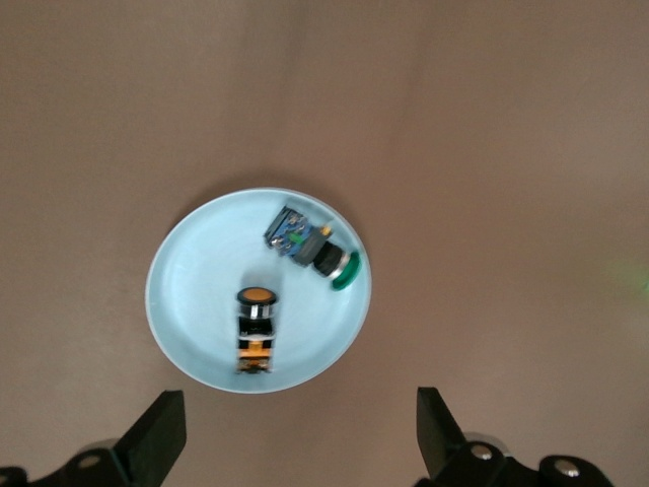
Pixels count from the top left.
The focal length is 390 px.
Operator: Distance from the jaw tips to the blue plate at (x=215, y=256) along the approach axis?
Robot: 16.6 centimetres
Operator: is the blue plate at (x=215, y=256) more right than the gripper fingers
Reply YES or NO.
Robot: NO
